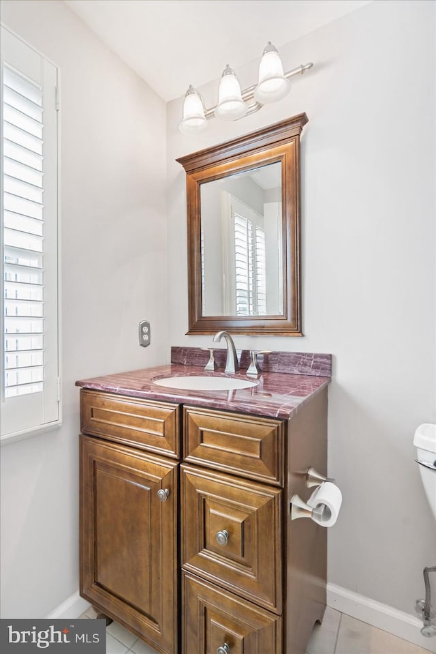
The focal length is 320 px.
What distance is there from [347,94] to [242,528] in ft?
5.25

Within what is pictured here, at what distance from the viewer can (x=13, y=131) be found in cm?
107

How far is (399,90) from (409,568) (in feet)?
5.77

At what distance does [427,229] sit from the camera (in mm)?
1137

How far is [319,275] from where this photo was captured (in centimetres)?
135

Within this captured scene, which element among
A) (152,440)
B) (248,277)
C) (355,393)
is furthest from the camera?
(248,277)

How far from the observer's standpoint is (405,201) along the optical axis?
46.3 inches

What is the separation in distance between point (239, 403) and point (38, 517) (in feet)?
2.96

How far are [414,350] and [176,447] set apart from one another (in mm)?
908

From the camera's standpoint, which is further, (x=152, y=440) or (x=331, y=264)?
(x=331, y=264)

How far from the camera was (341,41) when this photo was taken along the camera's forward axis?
130cm

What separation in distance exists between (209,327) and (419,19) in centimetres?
142

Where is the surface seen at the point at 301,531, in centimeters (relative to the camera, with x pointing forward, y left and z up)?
(98, -25, -62)

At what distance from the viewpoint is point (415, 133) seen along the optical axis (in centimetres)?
116

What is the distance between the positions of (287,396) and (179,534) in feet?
1.81

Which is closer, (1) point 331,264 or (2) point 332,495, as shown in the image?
(2) point 332,495

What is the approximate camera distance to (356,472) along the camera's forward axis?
128 cm

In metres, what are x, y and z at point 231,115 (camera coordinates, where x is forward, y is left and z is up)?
(1.35, -0.06, 0.89)

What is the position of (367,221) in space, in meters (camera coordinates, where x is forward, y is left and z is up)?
(1.25, -0.58, 0.41)

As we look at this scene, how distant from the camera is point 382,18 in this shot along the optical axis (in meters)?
1.22

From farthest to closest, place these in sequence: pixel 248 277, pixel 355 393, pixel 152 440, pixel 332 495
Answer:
pixel 248 277
pixel 355 393
pixel 152 440
pixel 332 495

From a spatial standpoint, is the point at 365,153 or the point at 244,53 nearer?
the point at 365,153

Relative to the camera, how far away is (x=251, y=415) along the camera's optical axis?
34.4 inches
